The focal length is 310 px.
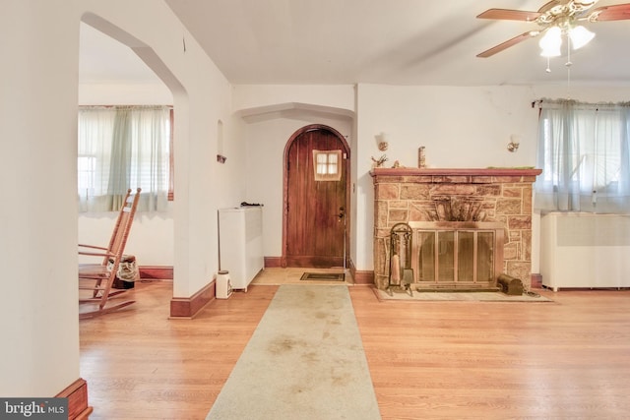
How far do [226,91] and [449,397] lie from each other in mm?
3879

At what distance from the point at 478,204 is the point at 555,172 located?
1081mm

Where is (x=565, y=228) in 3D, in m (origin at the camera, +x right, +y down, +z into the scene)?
(3.13, 0.23, 3.92)

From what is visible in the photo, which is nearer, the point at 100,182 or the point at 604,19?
the point at 604,19

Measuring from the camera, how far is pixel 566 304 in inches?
135

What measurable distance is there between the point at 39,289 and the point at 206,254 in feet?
6.53

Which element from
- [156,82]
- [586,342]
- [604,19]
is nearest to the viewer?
[604,19]

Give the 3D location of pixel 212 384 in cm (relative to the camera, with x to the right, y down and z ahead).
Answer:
(-62, 105, 190)

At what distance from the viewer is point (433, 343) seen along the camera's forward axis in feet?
8.03

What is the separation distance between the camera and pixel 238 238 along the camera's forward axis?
3.72 m

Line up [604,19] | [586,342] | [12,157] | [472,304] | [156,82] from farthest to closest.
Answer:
[156,82]
[472,304]
[586,342]
[604,19]
[12,157]

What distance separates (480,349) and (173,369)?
2193 millimetres

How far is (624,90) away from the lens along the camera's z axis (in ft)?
13.4

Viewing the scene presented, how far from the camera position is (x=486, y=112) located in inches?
162

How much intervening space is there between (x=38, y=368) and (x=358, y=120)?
374 centimetres

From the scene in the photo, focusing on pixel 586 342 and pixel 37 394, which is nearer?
pixel 37 394

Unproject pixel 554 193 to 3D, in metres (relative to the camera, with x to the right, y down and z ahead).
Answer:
(3.04, -0.21, 3.98)

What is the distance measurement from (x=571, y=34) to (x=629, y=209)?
9.78ft

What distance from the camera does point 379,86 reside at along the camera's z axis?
162 inches

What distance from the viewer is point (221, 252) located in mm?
3734

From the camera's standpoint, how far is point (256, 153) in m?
5.11

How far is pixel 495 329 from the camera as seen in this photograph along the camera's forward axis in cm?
275
